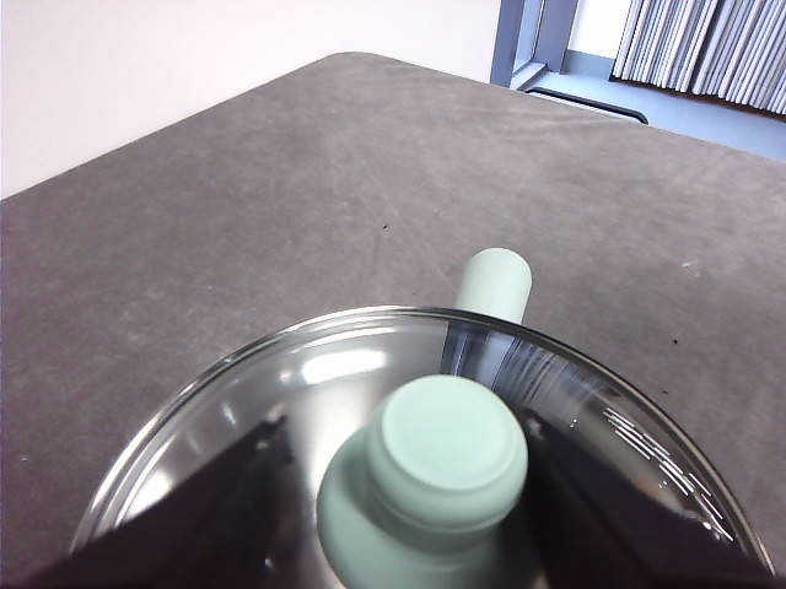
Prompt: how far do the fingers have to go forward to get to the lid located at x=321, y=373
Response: Approximately 0.036 m.

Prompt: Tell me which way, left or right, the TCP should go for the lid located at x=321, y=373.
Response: That's left.

